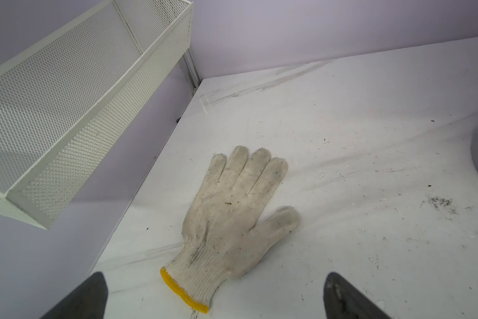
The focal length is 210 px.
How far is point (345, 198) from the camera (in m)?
0.257
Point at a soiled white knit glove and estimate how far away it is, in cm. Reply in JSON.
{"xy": [226, 245], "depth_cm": 26.1}
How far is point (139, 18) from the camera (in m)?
0.356
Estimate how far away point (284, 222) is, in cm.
25.7
